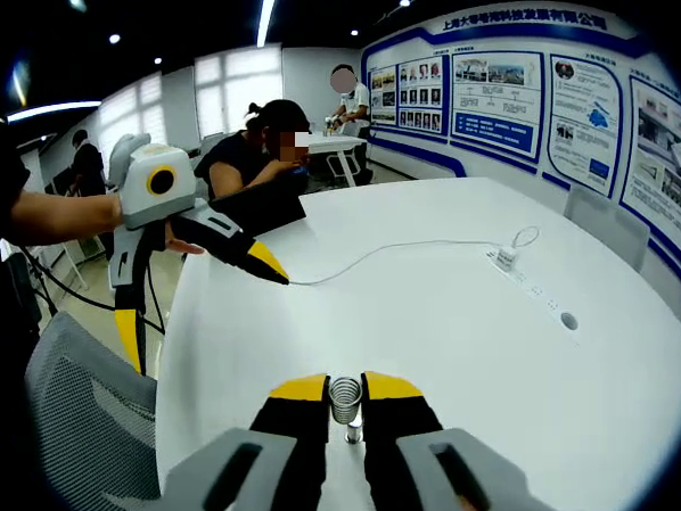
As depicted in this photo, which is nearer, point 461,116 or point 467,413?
point 467,413

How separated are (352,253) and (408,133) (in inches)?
131.97

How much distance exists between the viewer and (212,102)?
3149 mm

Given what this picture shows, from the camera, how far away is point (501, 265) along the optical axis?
36.8cm

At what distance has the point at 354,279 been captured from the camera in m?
0.375

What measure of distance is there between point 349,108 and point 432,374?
9.197 feet

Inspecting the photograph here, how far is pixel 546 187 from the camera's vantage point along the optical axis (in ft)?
4.652

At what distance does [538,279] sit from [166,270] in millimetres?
2423

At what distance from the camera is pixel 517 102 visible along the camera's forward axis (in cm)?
135.4

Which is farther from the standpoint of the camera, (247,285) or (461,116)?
(461,116)

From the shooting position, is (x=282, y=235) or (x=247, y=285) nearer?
(x=247, y=285)

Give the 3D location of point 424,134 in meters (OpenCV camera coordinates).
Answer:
(1.107, -1.626, 2.788)

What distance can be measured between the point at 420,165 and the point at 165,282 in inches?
131.55

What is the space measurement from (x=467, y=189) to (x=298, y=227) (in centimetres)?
62.5

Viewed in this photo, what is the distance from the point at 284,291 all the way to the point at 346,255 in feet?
0.441

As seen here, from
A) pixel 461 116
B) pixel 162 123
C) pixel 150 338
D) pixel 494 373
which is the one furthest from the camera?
pixel 162 123

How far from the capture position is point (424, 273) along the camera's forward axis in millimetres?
377

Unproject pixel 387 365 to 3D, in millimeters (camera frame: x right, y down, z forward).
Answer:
(52, 122, 243)

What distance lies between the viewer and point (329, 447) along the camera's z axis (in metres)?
0.168

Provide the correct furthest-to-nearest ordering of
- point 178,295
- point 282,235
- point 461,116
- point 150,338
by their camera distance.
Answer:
point 461,116 > point 150,338 > point 282,235 > point 178,295

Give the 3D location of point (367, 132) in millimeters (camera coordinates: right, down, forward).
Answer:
(290, -1376, 2422)

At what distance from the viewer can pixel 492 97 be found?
5.196 feet

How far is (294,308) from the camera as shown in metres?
0.325
